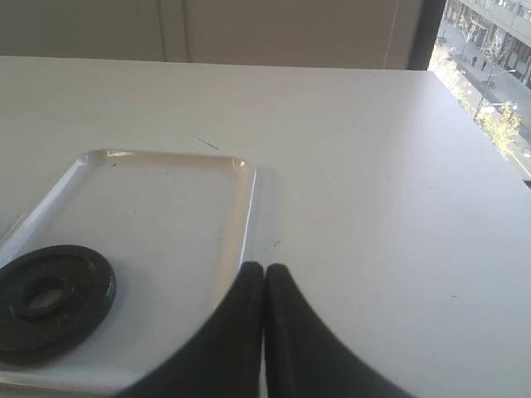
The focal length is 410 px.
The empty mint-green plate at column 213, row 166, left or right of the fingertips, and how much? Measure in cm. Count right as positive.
Not in view.
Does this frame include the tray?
Yes.
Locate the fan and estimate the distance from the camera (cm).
Fan not found.
